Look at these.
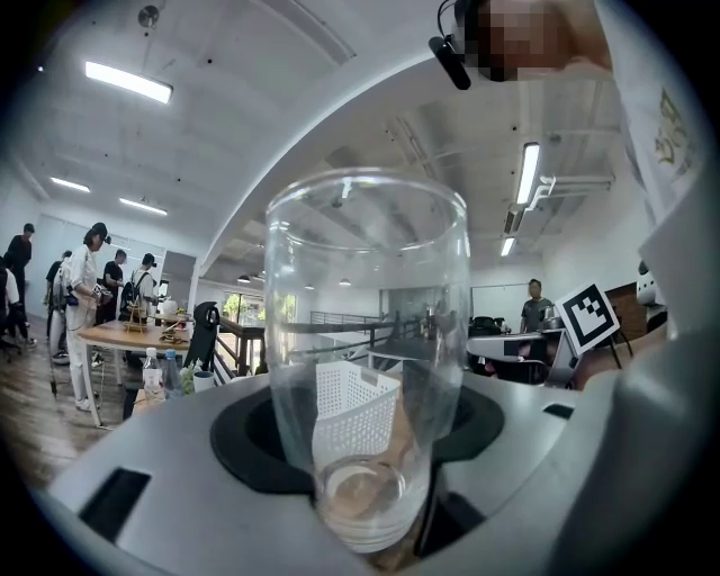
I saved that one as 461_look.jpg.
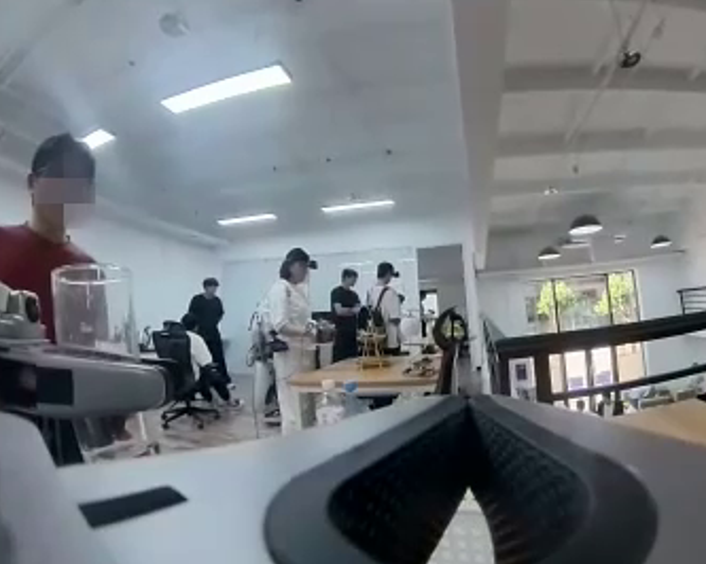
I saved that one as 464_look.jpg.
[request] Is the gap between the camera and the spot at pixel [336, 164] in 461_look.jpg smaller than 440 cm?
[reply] yes
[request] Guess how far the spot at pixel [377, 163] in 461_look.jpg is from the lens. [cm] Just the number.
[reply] 253
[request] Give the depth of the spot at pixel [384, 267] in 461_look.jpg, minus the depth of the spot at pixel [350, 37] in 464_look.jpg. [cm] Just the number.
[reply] -256
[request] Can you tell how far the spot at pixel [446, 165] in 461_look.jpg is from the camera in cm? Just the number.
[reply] 216
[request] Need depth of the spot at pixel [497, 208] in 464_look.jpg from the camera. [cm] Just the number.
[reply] 569
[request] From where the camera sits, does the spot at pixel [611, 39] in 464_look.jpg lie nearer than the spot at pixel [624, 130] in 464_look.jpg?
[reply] yes
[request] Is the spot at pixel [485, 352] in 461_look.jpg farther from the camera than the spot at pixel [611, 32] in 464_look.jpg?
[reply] no
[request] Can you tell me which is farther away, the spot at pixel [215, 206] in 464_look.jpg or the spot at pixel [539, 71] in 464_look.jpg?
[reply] spot at pixel [215, 206] in 464_look.jpg
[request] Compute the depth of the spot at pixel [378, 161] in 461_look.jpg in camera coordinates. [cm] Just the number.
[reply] 247
